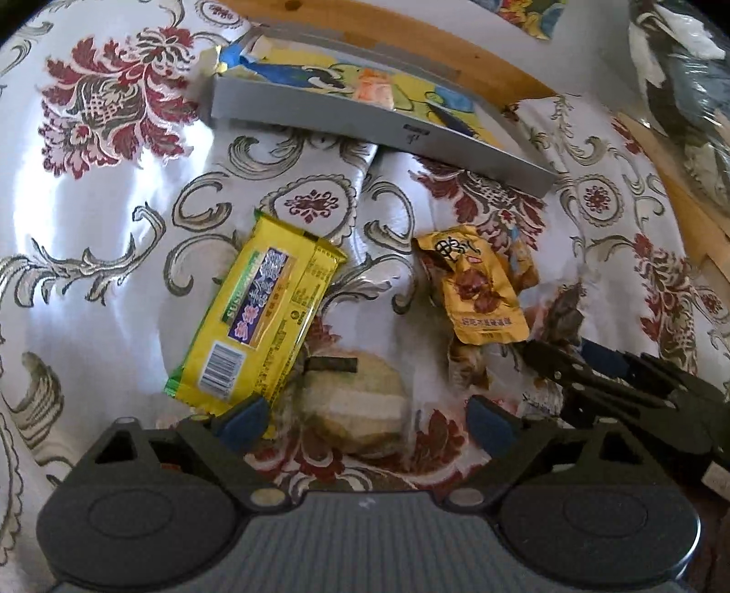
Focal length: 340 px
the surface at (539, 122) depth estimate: 36.6 cm.
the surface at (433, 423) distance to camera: 17.7 cm.
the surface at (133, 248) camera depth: 15.7 cm.
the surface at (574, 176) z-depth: 35.4 cm.
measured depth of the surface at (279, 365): 15.7 cm.
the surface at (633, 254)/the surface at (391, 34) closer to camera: The surface at (633, 254).
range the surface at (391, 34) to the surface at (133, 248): 44.7 cm.
